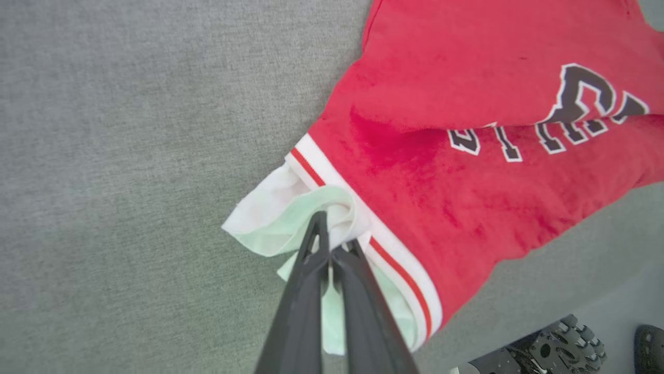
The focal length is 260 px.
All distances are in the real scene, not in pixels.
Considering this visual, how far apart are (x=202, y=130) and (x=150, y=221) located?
0.055 meters

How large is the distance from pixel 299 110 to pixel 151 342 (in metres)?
0.152

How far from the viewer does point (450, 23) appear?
0.552 ft

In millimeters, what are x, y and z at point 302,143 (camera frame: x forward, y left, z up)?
(140, 15, 20)

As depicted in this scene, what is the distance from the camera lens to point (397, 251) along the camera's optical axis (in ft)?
0.405

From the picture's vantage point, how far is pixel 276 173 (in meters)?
0.141

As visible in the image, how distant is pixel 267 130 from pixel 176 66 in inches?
2.30

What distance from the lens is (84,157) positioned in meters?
0.124

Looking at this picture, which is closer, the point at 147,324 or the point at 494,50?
the point at 147,324

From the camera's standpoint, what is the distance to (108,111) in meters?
0.128

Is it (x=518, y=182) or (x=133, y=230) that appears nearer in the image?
(x=133, y=230)

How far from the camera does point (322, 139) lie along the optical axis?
0.143 metres

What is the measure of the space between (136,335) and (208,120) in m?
0.121

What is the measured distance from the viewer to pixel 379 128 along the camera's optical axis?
0.148 meters

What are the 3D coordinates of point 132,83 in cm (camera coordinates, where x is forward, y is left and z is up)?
(13.1, 10.5, 5.1)

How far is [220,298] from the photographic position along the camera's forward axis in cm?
14.6

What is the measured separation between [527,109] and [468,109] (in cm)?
4.4

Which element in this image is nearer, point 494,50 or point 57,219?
point 57,219

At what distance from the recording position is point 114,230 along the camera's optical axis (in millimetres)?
127

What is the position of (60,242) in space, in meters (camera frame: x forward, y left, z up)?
(0.121, 0.135, -0.031)

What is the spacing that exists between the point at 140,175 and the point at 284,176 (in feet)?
0.243
